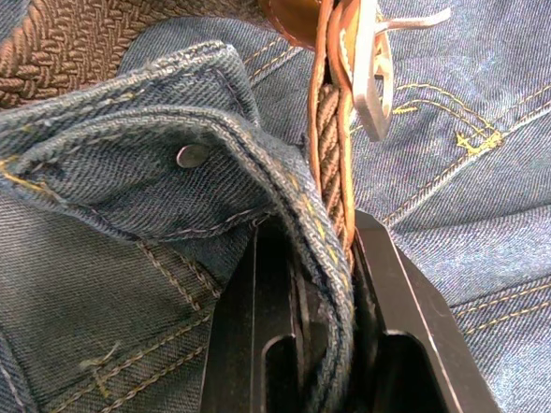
From the lens, pixel (124, 292) is about 9.9 centimeters away.
From the camera's viewpoint, the closer of pixel (340, 24) and pixel (456, 170) is pixel (340, 24).
Pixel (112, 229) appears at a camera distance of 8.9 centimeters.
Measured from the camera, pixel (112, 85) is 6.5 centimeters away.
Measured in 3D, the distance from pixel (456, 170) to pixel (124, 292) is 11.5 centimeters.
